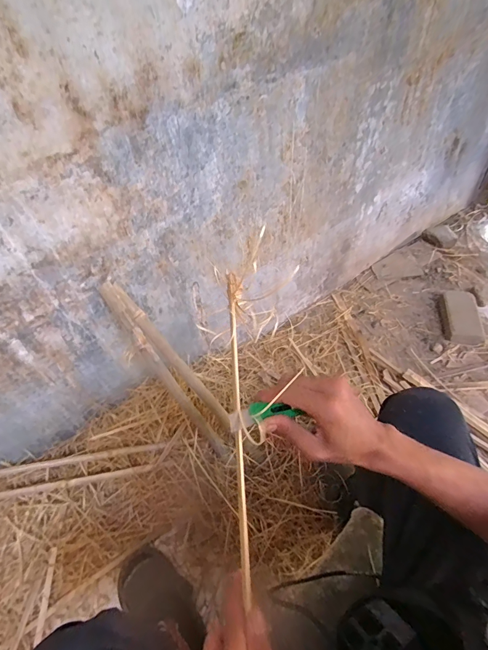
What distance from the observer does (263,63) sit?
699 millimetres

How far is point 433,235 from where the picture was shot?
151.9 centimetres

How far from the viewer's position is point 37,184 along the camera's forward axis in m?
0.593

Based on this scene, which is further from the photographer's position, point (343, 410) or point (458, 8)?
point (458, 8)

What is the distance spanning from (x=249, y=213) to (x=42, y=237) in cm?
48.3

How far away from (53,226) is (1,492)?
707 millimetres

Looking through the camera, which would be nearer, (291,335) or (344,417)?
(344,417)

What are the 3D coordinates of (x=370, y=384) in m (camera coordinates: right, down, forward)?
(0.386, 0.181, 1.071)

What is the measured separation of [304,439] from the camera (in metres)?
0.357

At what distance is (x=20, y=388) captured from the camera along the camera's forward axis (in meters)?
0.798

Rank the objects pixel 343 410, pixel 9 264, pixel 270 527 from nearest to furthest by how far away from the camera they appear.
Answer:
pixel 343 410, pixel 9 264, pixel 270 527

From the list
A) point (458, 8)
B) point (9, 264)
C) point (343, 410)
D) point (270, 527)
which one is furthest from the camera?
point (458, 8)

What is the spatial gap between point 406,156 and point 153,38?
0.885 meters

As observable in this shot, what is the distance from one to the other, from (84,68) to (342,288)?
1080mm

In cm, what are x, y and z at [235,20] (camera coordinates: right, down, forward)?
(-1.5, -54.1, 62.1)

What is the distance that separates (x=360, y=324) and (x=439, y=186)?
0.669m

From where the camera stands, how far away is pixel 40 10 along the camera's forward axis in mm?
478

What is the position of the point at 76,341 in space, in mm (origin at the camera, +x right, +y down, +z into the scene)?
(-393, 38, 821)

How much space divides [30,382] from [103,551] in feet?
1.510

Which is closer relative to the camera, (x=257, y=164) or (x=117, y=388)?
(x=257, y=164)

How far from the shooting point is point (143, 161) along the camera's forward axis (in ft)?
2.216

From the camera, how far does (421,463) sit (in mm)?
379

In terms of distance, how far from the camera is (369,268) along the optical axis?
4.687ft
